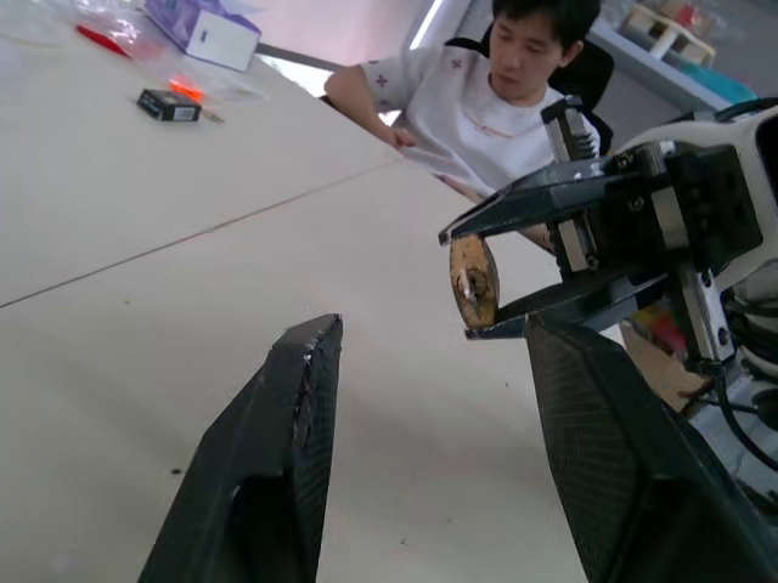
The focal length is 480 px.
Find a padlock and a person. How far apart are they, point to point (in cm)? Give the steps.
Padlock: pixel (473, 281), depth ≈ 12.9 cm
Person: pixel (486, 97), depth ≈ 92.8 cm
Offset in the image plane ≈ 41.3 cm
Depth offset = 92.8 - 12.9 = 79.9 cm
Straight-line distance = sqrt(offset in the image plane^2 + depth offset^2) = sqrt(41.3^2 + 79.9^2) = 89.9 cm
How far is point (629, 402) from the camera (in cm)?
6.5
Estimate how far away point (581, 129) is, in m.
0.174
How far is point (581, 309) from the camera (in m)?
0.147
